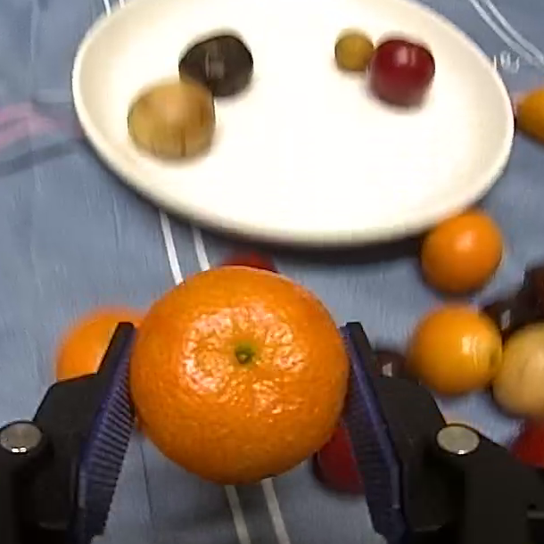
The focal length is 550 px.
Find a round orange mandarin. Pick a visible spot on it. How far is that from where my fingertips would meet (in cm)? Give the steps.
Where the fingertips would meet: at (235, 338), depth ≈ 13.1 cm
Round orange mandarin: at (239, 375), depth ≈ 9.3 cm
Ahead = object depth - fingertip depth = 9.3 - 13.1 = -3.8 cm
Right of the fingertips ≈ 0.1 cm
Down from the fingertips ≈ -0.3 cm
Distance = sqrt(ahead^2 + right^2 + down^2) = sqrt((-3.8)^2 + 0.1^2 + (-0.3)^2) = 3.8 cm
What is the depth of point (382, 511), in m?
0.074
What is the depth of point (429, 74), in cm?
30.7
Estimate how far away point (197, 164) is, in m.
0.284
